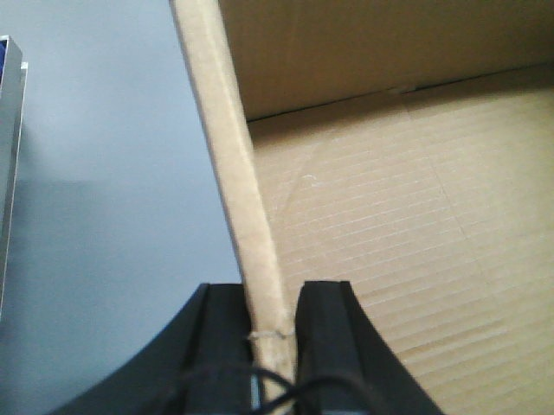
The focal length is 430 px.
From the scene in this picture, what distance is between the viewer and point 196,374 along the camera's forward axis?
0.075 metres

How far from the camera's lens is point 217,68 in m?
0.115

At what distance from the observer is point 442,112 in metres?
0.349

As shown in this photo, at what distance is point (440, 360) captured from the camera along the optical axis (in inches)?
10.98

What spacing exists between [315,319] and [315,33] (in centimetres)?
20.7

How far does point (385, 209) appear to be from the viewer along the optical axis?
0.312 metres

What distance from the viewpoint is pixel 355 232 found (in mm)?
304

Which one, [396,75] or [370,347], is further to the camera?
[396,75]

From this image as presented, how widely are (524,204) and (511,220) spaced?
0.69 inches

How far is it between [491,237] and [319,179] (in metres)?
0.127

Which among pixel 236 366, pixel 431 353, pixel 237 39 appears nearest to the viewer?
pixel 236 366

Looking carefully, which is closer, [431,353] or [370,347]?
[370,347]

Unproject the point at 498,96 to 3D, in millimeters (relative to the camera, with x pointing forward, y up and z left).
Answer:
(360, 77, -191)

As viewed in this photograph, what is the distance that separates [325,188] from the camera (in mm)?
312

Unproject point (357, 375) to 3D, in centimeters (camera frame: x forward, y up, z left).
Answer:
(7.4, -3.2, -1.6)

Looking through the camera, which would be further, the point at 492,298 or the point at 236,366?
the point at 492,298

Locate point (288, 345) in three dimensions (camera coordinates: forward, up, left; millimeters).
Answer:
(92, -33, -5)

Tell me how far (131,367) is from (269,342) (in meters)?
0.028

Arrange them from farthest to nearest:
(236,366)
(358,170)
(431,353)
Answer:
(358,170)
(431,353)
(236,366)

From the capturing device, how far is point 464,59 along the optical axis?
1.091ft

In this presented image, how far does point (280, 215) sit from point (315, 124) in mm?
81

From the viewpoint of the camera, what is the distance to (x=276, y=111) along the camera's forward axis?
32.8cm
